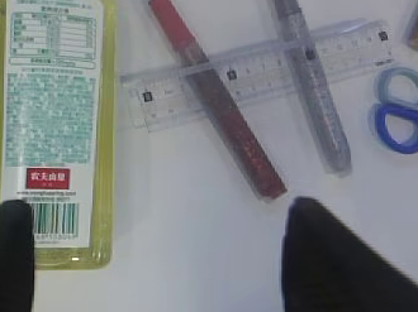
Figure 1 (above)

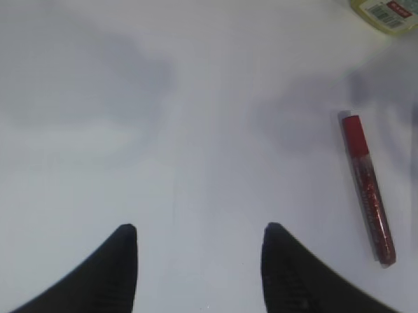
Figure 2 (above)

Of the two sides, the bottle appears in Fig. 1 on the left.
